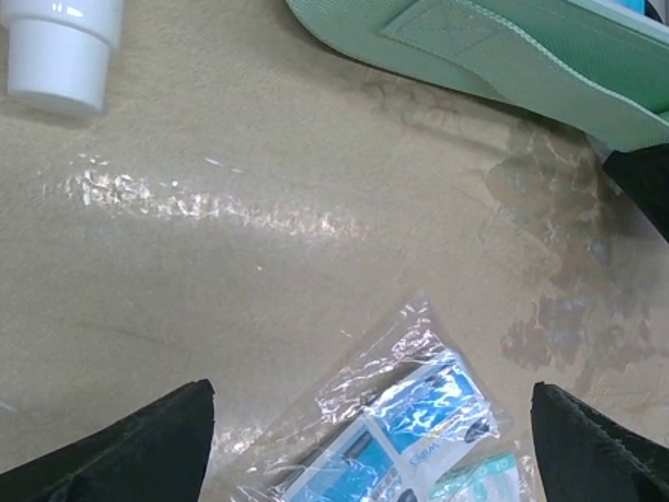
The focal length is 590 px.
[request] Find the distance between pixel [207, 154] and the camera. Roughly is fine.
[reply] It's 23 centimeters away.
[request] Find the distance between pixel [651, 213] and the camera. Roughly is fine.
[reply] It's 29 centimeters away.
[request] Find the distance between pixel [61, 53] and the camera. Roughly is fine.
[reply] It's 18 centimeters away.
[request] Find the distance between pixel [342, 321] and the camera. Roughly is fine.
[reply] It's 25 centimeters away.
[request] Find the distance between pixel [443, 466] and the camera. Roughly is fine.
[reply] It's 26 centimeters away.
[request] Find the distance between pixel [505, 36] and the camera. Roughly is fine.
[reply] It's 21 centimeters away.
